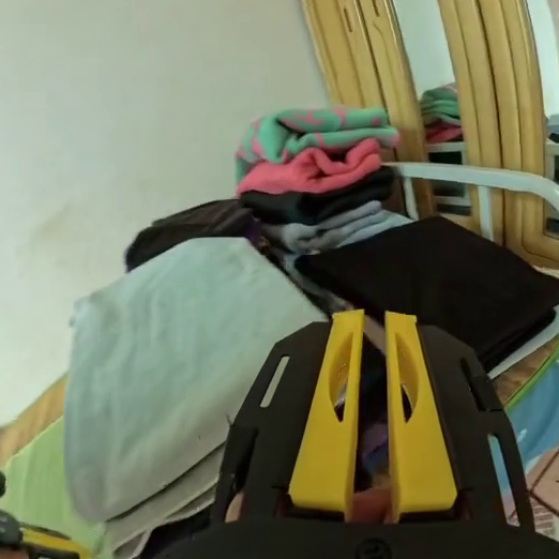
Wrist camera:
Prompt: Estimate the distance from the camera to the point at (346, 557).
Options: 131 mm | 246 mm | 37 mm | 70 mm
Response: 37 mm

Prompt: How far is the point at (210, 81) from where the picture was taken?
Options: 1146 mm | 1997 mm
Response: 1146 mm

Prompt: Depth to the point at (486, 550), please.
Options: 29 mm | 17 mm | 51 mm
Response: 29 mm

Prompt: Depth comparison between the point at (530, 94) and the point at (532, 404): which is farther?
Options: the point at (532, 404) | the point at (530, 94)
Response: the point at (530, 94)

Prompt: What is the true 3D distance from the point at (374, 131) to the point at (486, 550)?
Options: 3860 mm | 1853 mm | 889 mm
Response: 889 mm

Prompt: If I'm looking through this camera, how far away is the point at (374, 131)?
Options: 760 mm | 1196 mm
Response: 760 mm

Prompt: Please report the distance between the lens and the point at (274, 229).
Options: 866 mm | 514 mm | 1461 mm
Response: 866 mm

